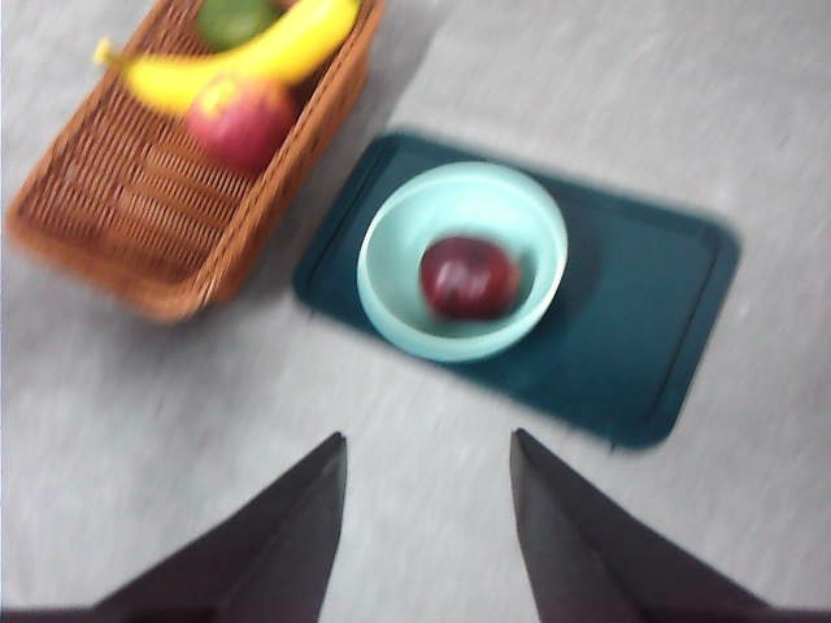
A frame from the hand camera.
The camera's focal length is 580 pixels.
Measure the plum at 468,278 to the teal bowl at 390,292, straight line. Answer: About 5.5 centimeters
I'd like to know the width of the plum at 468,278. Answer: About 5.9 centimeters
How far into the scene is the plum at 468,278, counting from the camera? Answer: About 33.2 centimeters
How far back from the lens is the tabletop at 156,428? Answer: About 40.2 centimeters
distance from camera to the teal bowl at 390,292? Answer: About 36.1 centimeters
